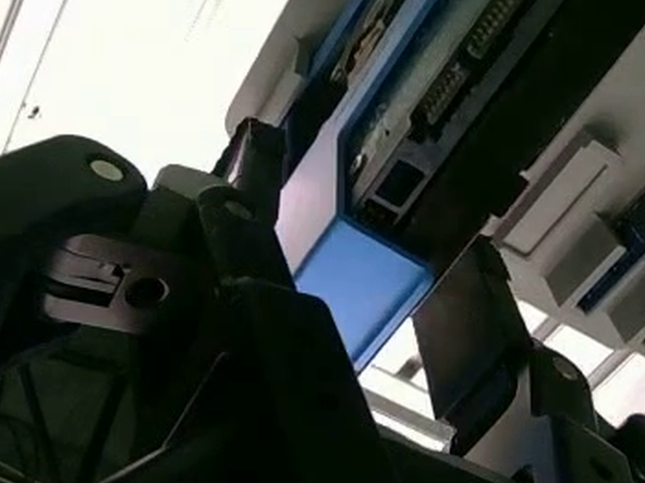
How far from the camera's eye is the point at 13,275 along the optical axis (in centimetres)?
8.4

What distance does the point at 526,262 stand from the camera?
0.301m

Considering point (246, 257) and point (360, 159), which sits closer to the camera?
point (246, 257)

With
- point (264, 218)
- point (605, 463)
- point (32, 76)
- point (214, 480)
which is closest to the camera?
point (214, 480)

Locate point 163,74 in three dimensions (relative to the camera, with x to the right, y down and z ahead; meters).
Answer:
(-0.061, -0.064, 0.280)

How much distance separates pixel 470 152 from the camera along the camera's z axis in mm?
124

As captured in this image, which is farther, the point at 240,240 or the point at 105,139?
the point at 105,139

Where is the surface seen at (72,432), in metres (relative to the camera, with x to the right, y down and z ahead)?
(-0.487, 0.372, 1.406)

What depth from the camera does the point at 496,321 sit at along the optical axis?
0.418ft

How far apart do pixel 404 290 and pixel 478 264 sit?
21 millimetres

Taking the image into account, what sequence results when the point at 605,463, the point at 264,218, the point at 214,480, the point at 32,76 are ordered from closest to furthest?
the point at 214,480
the point at 605,463
the point at 264,218
the point at 32,76

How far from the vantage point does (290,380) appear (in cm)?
7.9

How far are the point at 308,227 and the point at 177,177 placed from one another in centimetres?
2.9

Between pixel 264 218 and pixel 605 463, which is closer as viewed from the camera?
pixel 605 463

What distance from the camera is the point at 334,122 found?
0.157 meters

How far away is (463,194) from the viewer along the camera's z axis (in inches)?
4.97

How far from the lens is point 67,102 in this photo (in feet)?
0.939

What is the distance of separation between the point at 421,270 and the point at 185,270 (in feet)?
0.149

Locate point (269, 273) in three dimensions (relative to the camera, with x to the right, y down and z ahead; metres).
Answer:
(-0.007, 0.004, 0.101)

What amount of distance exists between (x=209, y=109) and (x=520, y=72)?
18.6cm

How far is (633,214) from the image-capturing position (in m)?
0.291

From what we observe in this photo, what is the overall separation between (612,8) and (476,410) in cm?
6.7

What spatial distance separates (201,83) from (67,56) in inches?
2.03
